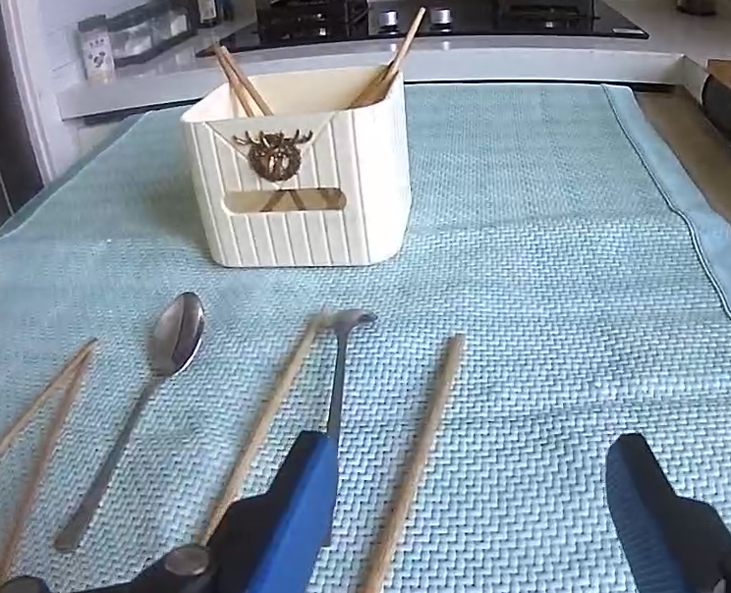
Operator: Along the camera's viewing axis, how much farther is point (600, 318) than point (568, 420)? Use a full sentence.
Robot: The distance from the camera to point (600, 318) minus the distance to point (568, 420) comes out to 0.069m.
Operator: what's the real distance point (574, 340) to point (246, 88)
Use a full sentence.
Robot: The distance from point (574, 340) to point (246, 88) is 0.354m.
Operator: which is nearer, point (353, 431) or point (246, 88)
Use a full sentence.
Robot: Of point (353, 431) and point (246, 88), the one in front from the camera's view is point (353, 431).
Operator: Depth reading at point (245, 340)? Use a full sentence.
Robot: The image puts point (245, 340) at a depth of 0.404m.
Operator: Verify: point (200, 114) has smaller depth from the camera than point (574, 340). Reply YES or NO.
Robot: NO.
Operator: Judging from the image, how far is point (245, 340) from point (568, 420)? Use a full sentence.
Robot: The real-world distance between point (245, 340) and point (568, 420) is approximately 0.216m.
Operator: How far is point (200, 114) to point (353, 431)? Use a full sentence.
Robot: The vector from point (200, 114) to point (353, 431) has a length of 0.286m.
